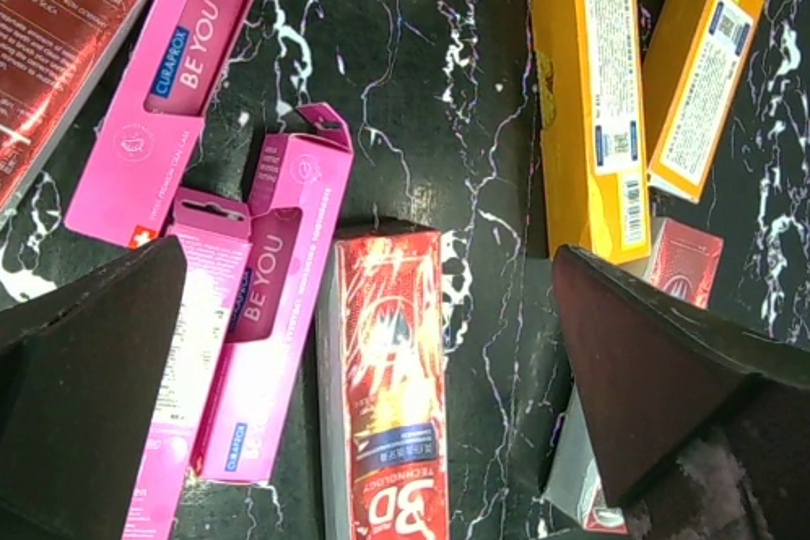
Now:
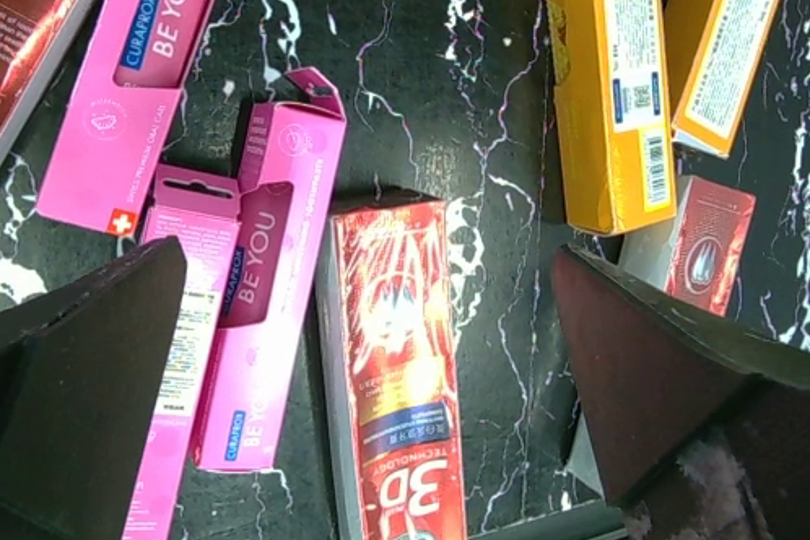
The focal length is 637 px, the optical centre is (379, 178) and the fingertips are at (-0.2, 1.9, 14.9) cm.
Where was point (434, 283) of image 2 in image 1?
[427, 308]
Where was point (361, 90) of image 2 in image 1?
[365, 126]
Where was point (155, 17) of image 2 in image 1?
[184, 50]
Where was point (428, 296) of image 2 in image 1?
[422, 321]
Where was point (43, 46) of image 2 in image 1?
[83, 72]
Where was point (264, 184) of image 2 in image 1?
[274, 209]
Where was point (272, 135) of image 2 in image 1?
[285, 164]
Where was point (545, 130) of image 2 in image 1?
[531, 171]
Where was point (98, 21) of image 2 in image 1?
[133, 53]
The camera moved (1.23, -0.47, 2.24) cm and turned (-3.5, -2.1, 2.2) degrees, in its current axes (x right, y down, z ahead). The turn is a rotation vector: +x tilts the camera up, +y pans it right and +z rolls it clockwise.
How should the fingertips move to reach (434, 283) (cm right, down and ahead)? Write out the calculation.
In image 1: (427, 308)
Lens distortion: small
Corrected for the turn = (427, 308) rotated by (3.5, 2.1, -2.2) degrees = (454, 266)
Parallax in x = 454 - 434 = 20 px
Pixels from centre = 454 - 379 = 75 px
Depth = (focal length * move right - pixels from centre * move ahead) / parallax = (637 * 1.23 - 75 * 2.24) / 20 = (783.51 - 168) / 20 = 615.51 / 20 = 30.8 cm
Right of the camera = (x - centre x) * depth / focal length = (434 - 379) * 30.8 / 637 = 2.7 cm
Down from the camera = (y - centre y) * depth / focal length = (283 - 178) * 30.8 / 637 = 5.1 cm
From the fingertips = (right, down, depth) - fingertips = (2.7, 5.1, 30.8) - (-0.2, 1.9, 14.9) = (2.9, 3.2, 15.9) cm
Between the fingers? no
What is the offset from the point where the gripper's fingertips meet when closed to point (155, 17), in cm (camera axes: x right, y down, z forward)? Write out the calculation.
In image 1: (184, 50)
Lens distortion: small
Corrected for the turn = (184, 50) rotated by (3.5, 2.1, -2.2) degrees = (201, 18)
Parallax in x = 201 - 155 = 46 px
Pixels from centre = 201 - 379 = -178 px
Depth = (focal length * move right - pixels from centre * move ahead) / parallax = (637 * 1.23 - (-178) * 2.24) / 46 = (783.51 - (-398.72)) / 46 = 1182.23 / 46 = 25.7 cm
Right of the camera = (x - centre x) * depth / focal length = (155 - 379) * 25.7 / 637 = -9.0 cm
Down from the camera = (y - centre y) * depth / focal length = (17 - 178) * 25.7 / 637 = -6.5 cm
From the fingertips = (right, down, depth) - fingertips = (-9.0, -6.5, 25.7) - (-0.2, 1.9, 14.9) = (-8.8, -8.4, 10.8) cm
Between the fingers? no
